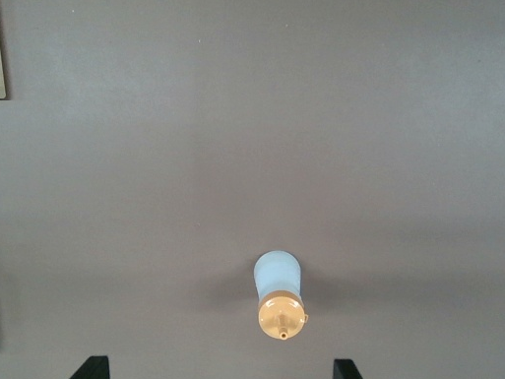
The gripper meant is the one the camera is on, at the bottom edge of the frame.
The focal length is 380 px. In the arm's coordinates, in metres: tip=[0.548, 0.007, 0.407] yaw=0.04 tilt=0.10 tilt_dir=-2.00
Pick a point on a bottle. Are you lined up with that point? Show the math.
Bottle: at (279, 296)
Going straight down, the gripper lands at: (252, 212)
Error right in the image ≈ 0.035 m
Error up in the image ≈ -0.073 m
Image right, in the arm's axes = (cos(yaw), sin(yaw)) = (cos(0.04), sin(0.04)) = (0.999, 0.040)
Image up, in the arm's axes = (-sin(yaw), cos(yaw)) = (-0.040, 0.999)
Move = error right · image right + error up · image up = 0.035 · (0.999, 0.040) + (-0.073) · (-0.040, 0.999) = (0.038, -0.072) m
Target = tip + move = (0.548, 0.007) + (0.038, -0.072) = (0.586, -0.065) m
Distance to move = √(0.038² + (-0.072)²) = 0.081 m
Lined up (within 0.02 m)? 0.081 ≥ 0.02, so no
